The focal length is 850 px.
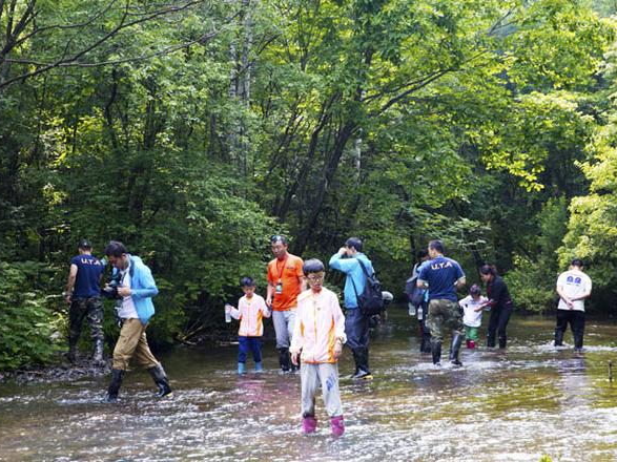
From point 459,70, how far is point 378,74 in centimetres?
226

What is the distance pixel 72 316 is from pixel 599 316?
2533 cm

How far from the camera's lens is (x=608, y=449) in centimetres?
731

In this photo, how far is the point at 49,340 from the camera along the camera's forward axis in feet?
49.0

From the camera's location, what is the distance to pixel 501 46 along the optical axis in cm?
2298

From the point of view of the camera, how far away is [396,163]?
25936 mm

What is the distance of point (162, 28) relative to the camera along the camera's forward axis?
16.1 metres

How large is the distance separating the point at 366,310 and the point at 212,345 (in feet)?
30.8

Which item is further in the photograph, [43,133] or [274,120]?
[274,120]

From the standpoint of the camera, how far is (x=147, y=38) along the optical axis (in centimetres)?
1489

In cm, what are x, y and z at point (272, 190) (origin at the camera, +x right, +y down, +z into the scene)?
(-103, -117, 2449)

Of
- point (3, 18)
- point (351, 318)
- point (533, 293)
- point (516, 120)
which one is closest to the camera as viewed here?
point (351, 318)

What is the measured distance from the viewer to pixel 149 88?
17.3 metres

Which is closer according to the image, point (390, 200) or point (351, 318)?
point (351, 318)

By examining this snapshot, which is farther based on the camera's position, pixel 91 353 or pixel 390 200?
pixel 390 200

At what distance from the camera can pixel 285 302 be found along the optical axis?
1361 cm

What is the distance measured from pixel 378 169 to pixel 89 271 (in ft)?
43.7

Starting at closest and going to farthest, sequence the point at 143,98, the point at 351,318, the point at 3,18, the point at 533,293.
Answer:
the point at 351,318 < the point at 143,98 < the point at 3,18 < the point at 533,293

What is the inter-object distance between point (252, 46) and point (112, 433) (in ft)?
48.7

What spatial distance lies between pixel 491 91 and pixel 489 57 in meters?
1.14

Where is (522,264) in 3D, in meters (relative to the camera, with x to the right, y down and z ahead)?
(11.01, 1.70, 43.65)

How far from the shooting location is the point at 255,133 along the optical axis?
20.0 metres

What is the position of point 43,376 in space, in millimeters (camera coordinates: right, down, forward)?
(-4373, 2403, 13947)
